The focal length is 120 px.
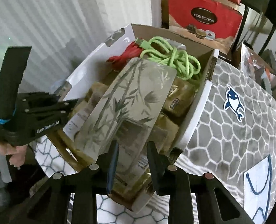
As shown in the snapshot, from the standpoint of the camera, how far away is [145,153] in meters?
0.123

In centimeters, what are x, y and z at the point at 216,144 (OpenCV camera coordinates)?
(12.2, 5.0, 16.2)

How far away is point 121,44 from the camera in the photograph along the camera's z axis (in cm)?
21.9

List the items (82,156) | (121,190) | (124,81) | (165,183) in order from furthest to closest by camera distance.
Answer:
(124,81) → (82,156) → (121,190) → (165,183)

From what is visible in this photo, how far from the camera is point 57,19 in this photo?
0.801ft

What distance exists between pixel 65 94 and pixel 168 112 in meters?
0.157

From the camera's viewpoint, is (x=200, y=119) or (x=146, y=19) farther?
(x=146, y=19)

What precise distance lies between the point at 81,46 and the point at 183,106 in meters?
0.432

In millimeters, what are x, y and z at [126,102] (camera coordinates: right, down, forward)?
(-14, -11, 146)

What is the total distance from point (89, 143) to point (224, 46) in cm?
65.0

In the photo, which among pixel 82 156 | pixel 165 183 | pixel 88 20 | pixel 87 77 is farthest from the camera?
pixel 88 20

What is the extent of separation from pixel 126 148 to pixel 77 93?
12.7 centimetres

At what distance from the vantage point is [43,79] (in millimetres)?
374

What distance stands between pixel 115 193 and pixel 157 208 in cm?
7.9

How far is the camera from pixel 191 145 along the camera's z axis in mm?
168

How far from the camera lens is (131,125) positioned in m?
0.135

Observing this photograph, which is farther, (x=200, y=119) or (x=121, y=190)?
(x=200, y=119)

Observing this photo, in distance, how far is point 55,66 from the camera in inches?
14.95

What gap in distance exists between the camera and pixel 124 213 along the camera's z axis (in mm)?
137

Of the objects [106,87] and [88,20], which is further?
[88,20]

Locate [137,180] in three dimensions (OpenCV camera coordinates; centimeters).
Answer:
(0.0, 6.9, 11.2)

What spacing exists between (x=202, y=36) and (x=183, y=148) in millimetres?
583

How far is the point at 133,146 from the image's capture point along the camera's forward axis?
128 mm
